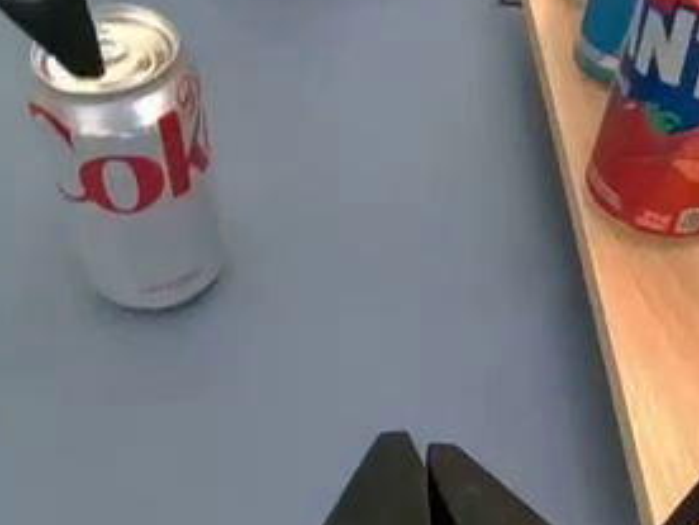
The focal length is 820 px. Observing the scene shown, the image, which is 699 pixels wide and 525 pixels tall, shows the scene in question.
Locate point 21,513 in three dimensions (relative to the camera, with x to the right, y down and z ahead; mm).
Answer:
(-129, 99, 313)

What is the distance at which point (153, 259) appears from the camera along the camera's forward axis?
1.164 feet

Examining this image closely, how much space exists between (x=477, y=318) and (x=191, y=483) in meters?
0.151

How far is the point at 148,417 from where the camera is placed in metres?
0.343

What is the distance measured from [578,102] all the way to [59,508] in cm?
31.0

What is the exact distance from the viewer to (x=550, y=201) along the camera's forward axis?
1.439 ft

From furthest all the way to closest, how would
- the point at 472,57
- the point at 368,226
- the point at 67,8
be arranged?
the point at 472,57 > the point at 368,226 > the point at 67,8

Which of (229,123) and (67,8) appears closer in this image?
(67,8)

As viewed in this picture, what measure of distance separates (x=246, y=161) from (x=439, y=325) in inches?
5.80

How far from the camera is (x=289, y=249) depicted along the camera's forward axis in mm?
409

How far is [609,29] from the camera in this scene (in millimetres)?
410

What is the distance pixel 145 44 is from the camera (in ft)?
1.028

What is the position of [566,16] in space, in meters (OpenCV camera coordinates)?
(0.121, -0.137, 0.473)

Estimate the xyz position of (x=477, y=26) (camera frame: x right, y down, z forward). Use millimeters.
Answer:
(82, -151, 543)

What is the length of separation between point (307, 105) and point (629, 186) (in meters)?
0.206

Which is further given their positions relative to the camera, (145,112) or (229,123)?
(229,123)

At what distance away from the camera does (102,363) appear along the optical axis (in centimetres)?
36.1

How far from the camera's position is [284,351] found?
0.369 meters

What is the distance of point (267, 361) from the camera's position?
36.4cm

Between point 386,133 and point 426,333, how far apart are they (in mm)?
141

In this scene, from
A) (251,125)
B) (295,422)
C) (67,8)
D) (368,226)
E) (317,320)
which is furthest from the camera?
(251,125)

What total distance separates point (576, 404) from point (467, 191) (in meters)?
0.137
